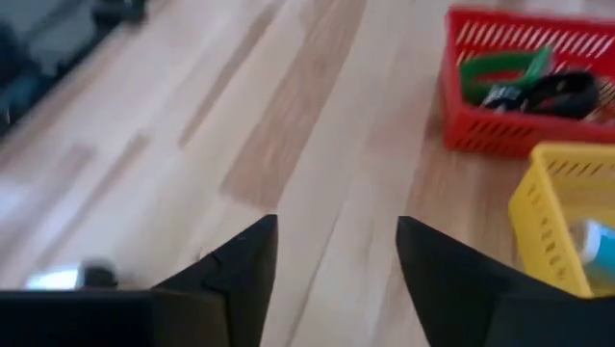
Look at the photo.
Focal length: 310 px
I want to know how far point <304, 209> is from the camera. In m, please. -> 0.224
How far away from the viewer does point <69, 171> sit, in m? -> 0.240
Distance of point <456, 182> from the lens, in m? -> 0.234
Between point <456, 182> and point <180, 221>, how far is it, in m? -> 0.205
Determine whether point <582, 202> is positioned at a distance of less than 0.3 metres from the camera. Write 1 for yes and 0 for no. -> 1
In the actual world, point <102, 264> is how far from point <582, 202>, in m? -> 0.332
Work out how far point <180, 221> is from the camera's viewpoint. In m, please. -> 0.220
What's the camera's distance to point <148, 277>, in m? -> 0.201
